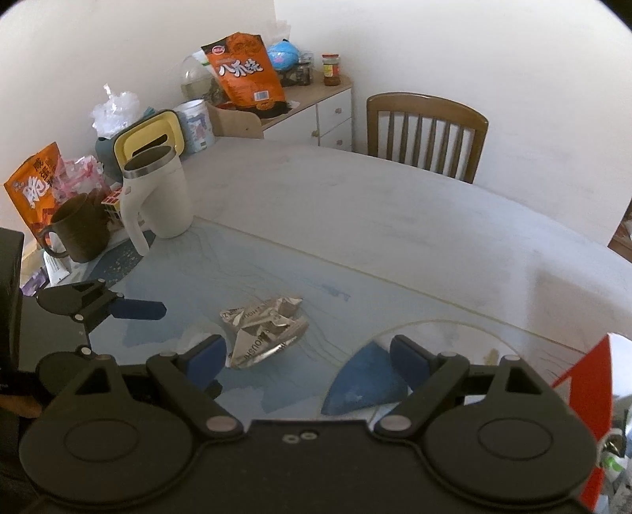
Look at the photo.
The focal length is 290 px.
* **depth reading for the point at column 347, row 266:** 34 cm
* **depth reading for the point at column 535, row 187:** 81 cm
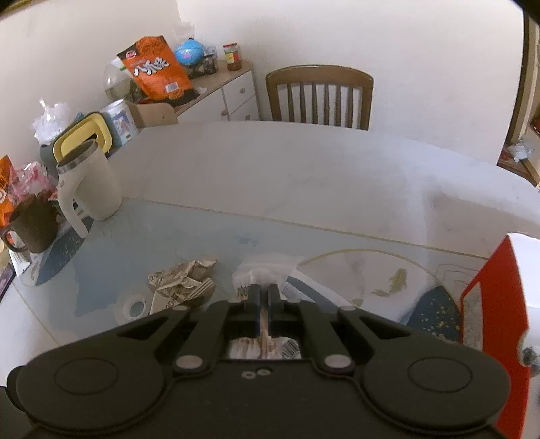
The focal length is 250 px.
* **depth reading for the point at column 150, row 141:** 64 cm
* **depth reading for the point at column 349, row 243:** 29 cm
